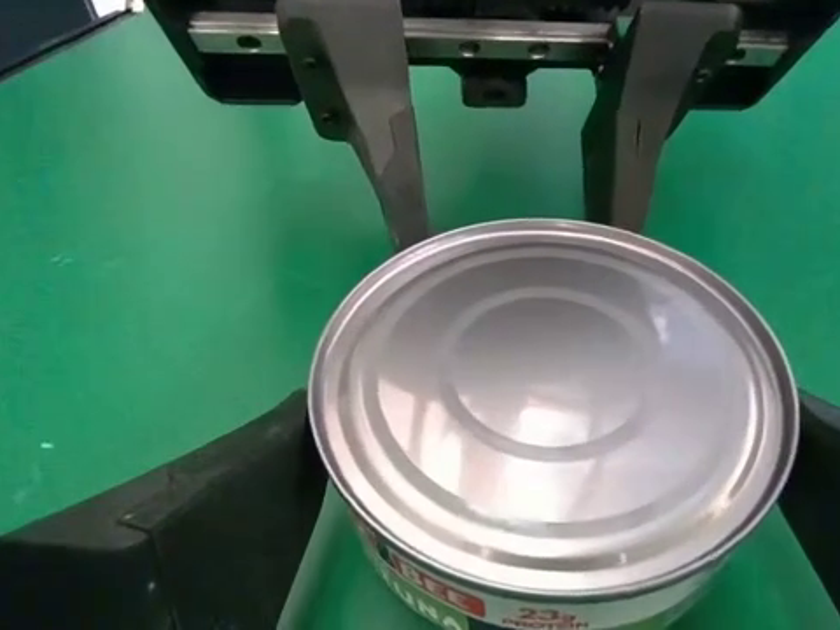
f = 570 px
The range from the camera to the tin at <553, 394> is 0.09 meters.
